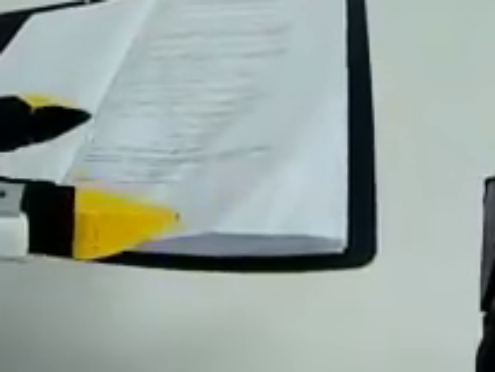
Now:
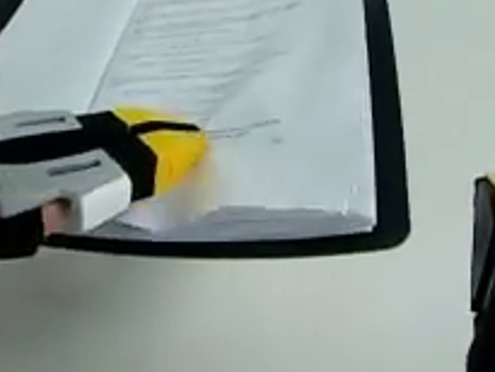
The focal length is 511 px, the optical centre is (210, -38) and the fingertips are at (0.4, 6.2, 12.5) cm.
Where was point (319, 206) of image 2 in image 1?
[295, 229]
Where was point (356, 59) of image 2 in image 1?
[337, 97]
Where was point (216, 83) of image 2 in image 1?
[207, 112]
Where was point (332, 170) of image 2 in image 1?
[309, 197]
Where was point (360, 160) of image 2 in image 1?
[336, 189]
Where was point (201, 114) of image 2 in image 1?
[192, 140]
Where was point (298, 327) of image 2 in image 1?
[274, 333]
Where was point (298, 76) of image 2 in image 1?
[283, 110]
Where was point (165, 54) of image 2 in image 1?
[160, 83]
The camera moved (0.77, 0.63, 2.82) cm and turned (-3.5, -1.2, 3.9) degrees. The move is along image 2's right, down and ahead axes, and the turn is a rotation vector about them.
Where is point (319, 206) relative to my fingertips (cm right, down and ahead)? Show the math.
Same point in image 1: (295, 229)
Lens distortion: too large to triangulate
Depth ≈ 20.7 cm
Right of the camera ≈ 4.9 cm
Down from the camera ≈ 10.9 cm
Offset = (right, down, depth) − fingertips = (4.9, 10.9, 20.7) − (0.4, 6.2, 12.5) = (4.5, 4.7, 8.2) cm
Between the fingers? no
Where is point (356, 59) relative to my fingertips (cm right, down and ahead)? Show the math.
Same point in image 1: (337, 97)
Lens distortion: small
Corrected for the turn = (337, 97) rotated by (3.5, 1.2, -3.9) degrees = (354, 56)
Disparity in y = 56 − 59 = -3 px, too small to triangulate
Depth ≈ 28.2 cm
Right of the camera ≈ 8.4 cm
Down from the camera ≈ 5.5 cm
Offset = (right, down, depth) − fingertips = (8.4, 5.5, 28.2) − (0.4, 6.2, 12.5) = (8.0, -0.7, 15.7) cm
Between the fingers? no
